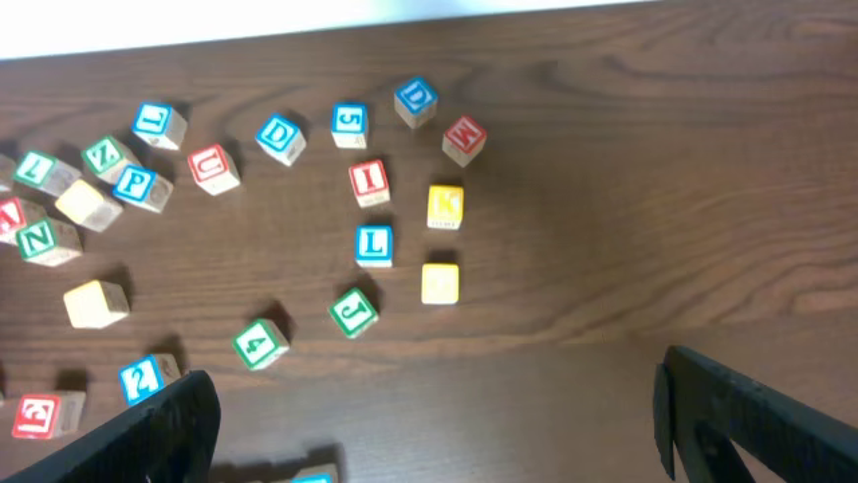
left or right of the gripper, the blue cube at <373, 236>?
left
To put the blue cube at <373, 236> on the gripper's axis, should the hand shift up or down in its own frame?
down
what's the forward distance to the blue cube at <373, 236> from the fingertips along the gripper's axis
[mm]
269
